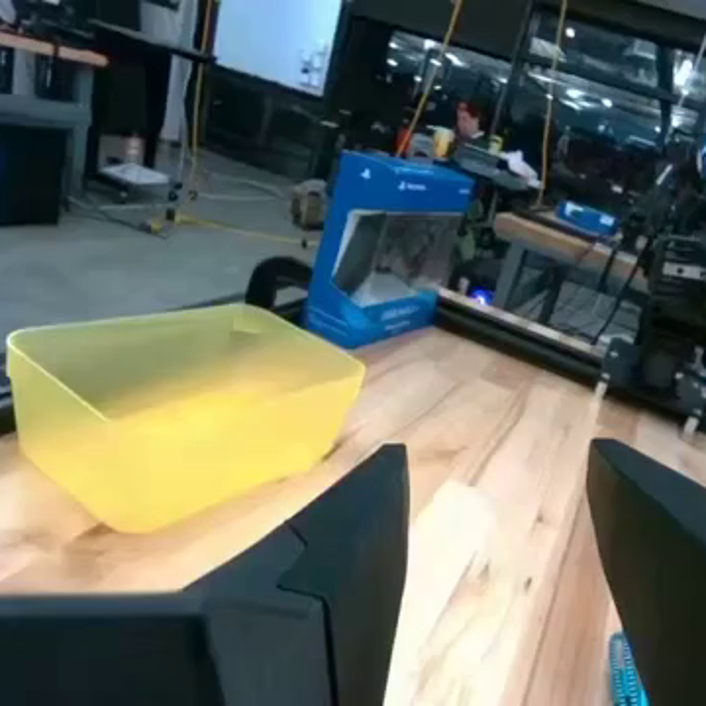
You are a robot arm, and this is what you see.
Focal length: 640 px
Taking its longest dimension, the yellow bin at column 183, row 404 measures about 18.8 centimetres.
In this image, the depth of the yellow bin at column 183, row 404 is roughly 43.9 centimetres.
